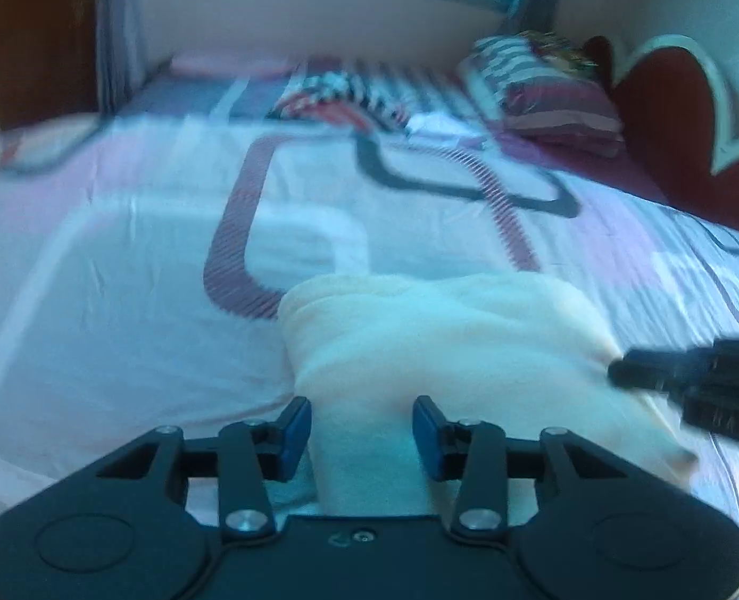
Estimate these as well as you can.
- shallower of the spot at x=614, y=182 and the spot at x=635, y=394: spot at x=635, y=394
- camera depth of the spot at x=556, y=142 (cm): 119
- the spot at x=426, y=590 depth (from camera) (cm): 4
